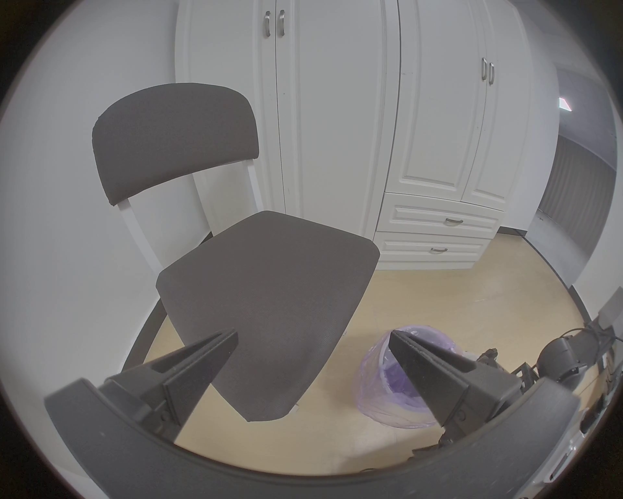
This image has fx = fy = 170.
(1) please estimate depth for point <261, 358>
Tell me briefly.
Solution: The camera sees point <261, 358> at a depth of 0.178 metres.
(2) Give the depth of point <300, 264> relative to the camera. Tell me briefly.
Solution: The range from the camera to point <300, 264> is 0.306 metres.
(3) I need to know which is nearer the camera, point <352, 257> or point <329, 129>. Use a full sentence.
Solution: When point <352, 257> and point <329, 129> are compared by distance to the camera, the closer is point <352, 257>.
